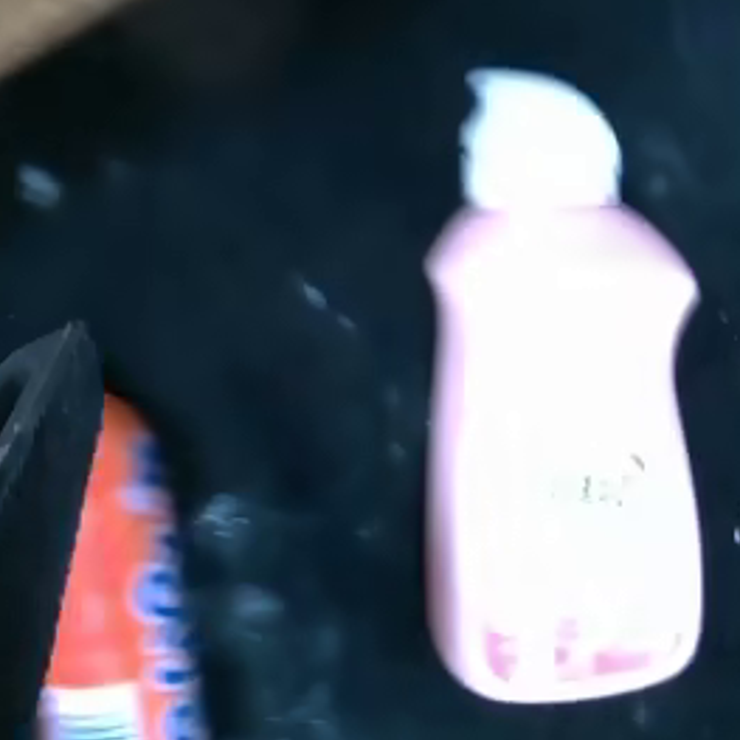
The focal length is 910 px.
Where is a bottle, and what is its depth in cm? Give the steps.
Location: (564, 513)
Edge pixels: (565, 85), (565, 699)
Size in the image = 699 − 85 = 614 px
True size ≈ 11.6 cm
Depth = focal length × true size / size in the image = 910 × 11.6 / 614 = 17.2 cm
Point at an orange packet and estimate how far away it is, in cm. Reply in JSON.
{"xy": [122, 716], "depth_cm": 16.3}
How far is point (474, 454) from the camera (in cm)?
16.8
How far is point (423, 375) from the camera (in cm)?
19.0
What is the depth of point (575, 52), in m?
0.186
